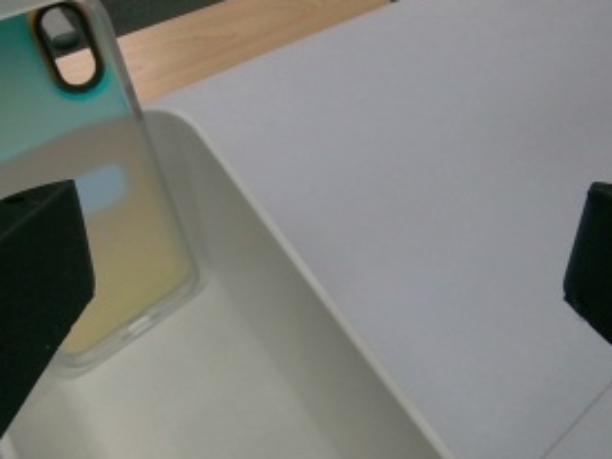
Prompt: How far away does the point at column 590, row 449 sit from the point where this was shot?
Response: That's 0.223 meters.

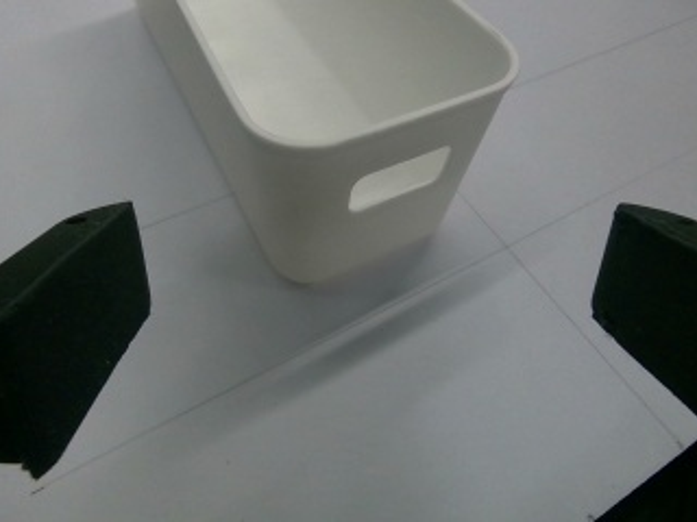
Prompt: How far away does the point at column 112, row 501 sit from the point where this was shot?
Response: That's 0.163 meters.

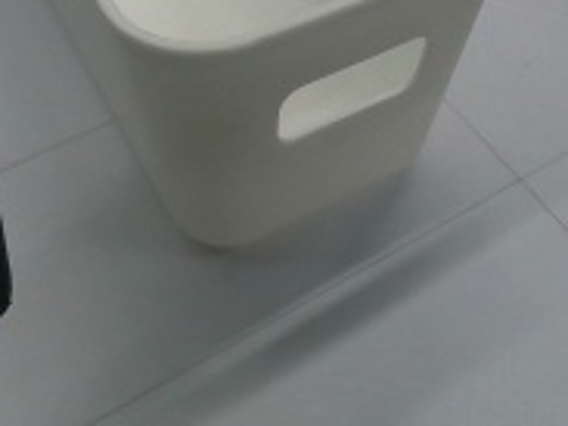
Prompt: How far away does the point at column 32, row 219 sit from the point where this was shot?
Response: That's 0.215 meters.

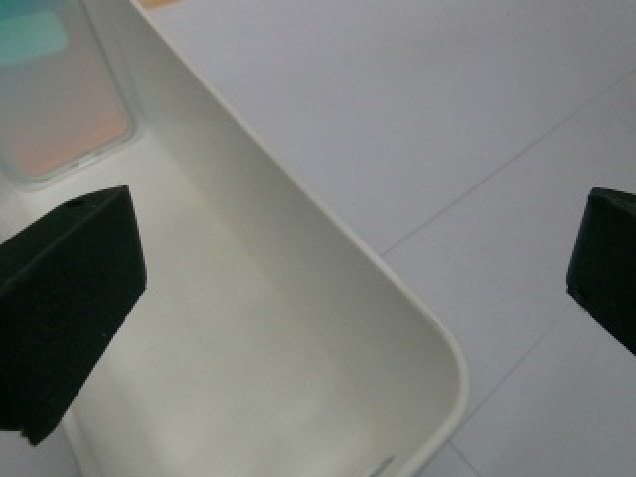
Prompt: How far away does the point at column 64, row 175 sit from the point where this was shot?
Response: That's 0.261 meters.

